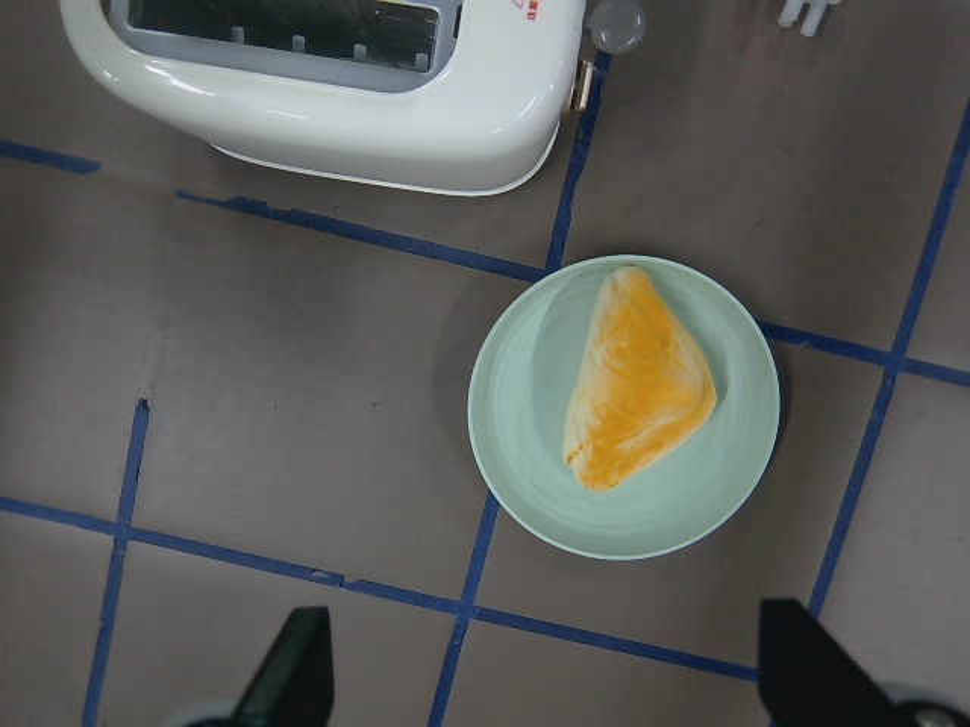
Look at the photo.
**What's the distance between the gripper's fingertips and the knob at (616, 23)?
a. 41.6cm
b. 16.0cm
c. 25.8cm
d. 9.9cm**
c

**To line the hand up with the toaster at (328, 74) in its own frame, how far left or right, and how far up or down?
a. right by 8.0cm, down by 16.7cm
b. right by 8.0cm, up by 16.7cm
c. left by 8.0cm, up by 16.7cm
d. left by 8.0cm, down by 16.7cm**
c

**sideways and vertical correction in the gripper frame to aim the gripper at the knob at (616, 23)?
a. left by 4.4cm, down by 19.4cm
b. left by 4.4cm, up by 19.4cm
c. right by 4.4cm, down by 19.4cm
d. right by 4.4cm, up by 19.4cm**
d

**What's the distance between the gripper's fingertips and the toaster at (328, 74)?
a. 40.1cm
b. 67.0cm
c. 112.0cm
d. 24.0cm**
d

